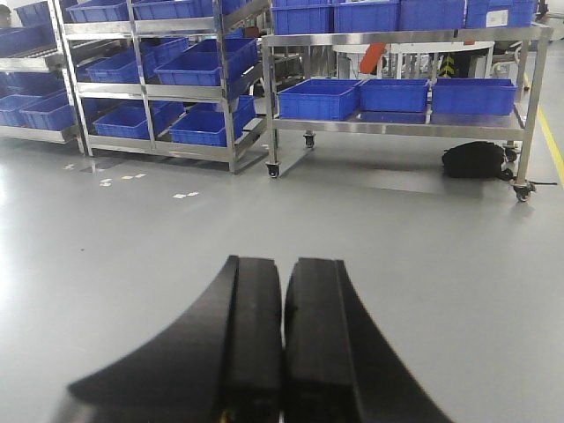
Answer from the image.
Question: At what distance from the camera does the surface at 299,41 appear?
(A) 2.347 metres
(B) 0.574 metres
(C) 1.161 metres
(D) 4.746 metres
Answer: A

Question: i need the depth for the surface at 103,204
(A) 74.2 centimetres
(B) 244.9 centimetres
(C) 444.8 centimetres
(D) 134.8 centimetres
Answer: B

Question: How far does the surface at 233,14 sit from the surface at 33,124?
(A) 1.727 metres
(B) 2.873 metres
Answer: A

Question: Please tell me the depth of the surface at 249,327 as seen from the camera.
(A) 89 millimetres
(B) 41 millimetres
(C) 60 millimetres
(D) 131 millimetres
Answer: A

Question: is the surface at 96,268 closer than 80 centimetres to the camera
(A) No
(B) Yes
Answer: A

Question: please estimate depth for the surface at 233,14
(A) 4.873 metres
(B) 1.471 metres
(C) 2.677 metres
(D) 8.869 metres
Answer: C

